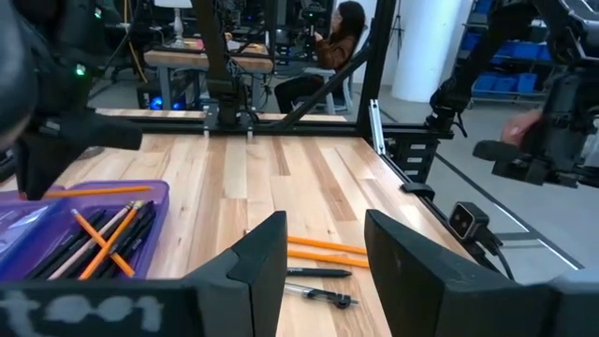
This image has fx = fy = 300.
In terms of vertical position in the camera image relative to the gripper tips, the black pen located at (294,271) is further down.
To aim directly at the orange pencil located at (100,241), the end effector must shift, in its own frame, down.
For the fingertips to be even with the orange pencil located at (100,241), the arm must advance 218 millimeters.
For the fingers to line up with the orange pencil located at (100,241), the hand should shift 257 millimeters to the left.
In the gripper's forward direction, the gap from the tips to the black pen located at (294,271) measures 214 millimeters.
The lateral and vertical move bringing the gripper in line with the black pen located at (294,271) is 20 millimeters to the left and 190 millimeters down.
